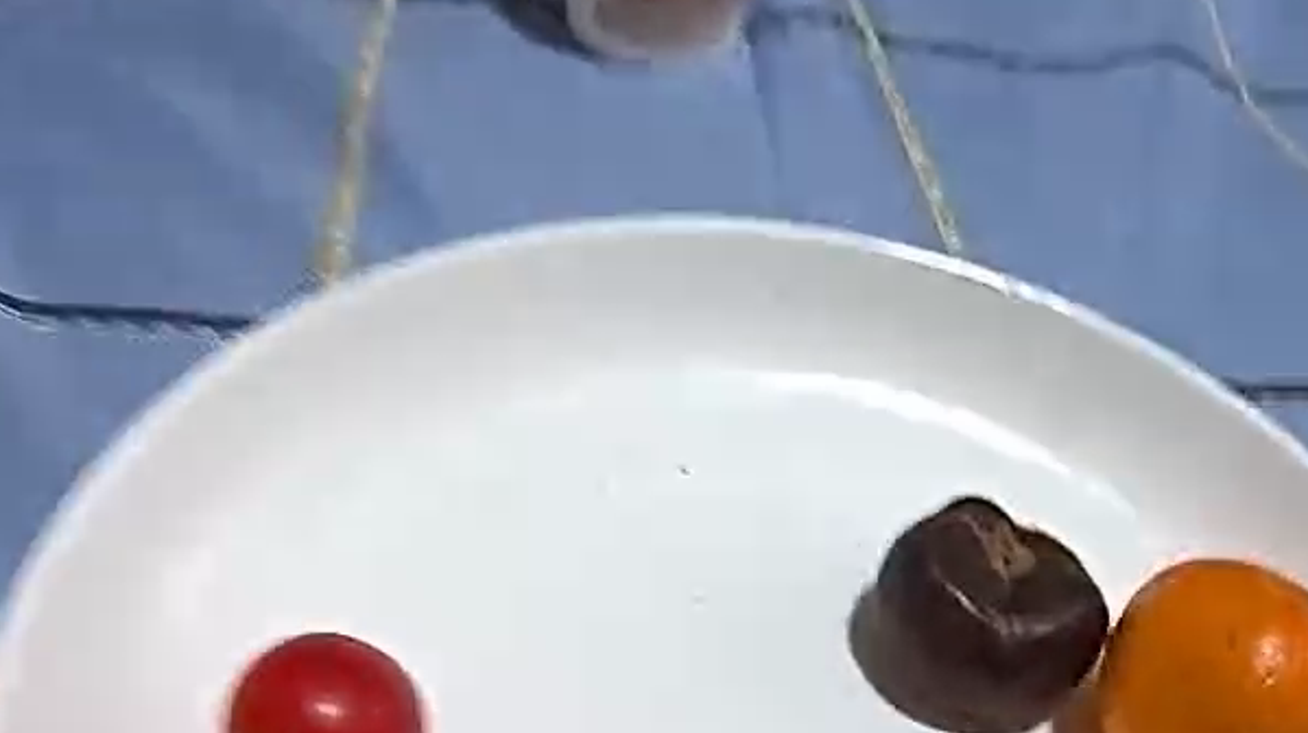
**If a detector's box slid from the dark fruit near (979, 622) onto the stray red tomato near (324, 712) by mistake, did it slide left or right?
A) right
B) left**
B) left

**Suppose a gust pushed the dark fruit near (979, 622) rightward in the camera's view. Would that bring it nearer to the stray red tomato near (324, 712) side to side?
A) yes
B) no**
B) no

